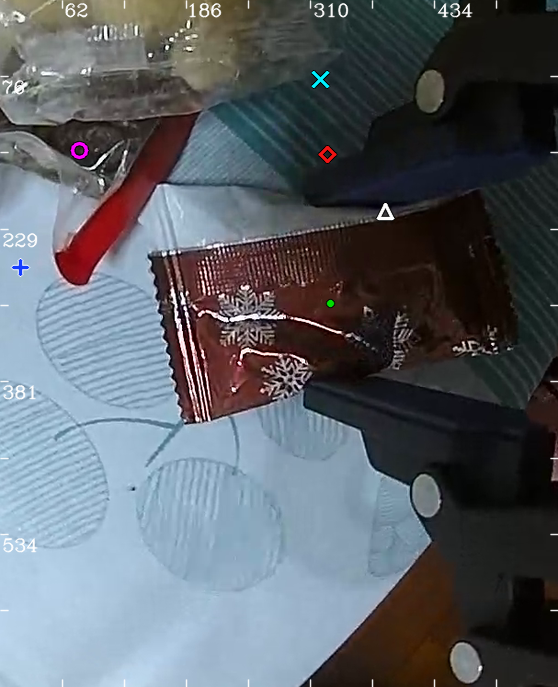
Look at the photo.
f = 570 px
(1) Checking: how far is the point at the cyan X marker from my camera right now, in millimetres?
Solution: 137
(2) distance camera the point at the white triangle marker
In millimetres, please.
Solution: 122
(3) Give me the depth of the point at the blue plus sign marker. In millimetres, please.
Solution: 117
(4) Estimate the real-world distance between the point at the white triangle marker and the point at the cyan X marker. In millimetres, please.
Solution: 44
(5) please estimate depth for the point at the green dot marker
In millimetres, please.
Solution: 120
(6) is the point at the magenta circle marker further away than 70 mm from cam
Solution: yes
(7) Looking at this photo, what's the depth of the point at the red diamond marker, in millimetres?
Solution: 137
